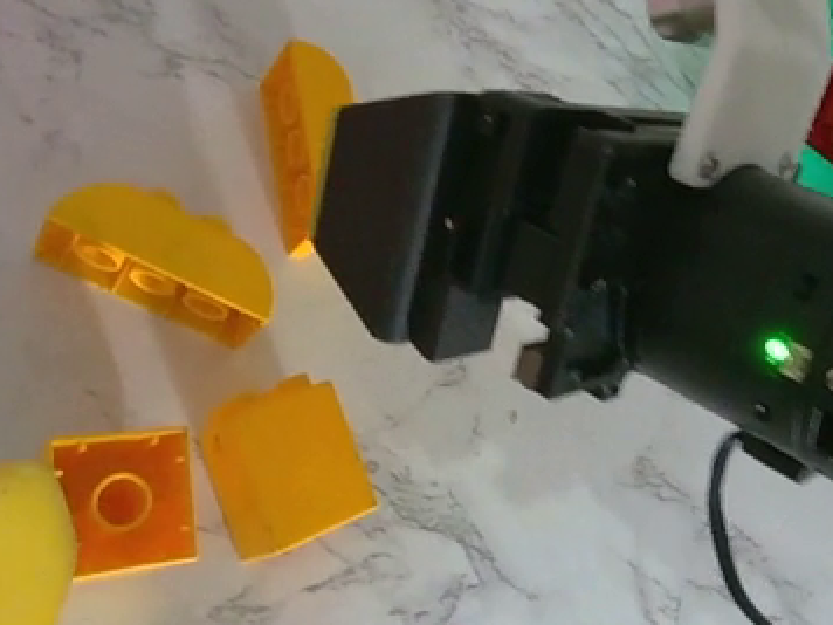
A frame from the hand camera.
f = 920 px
Operator: In a 180-degree rotated copy of this photo, is the gripper to the left of the curved orange lego @ (118,235)?
Robot: Yes
Operator: Suppose the curved orange lego @ (118,235) and a cup placed at the exact middle of the image trade positions. Which way does the curved orange lego @ (118,235) travel, left or right?
Robot: Right
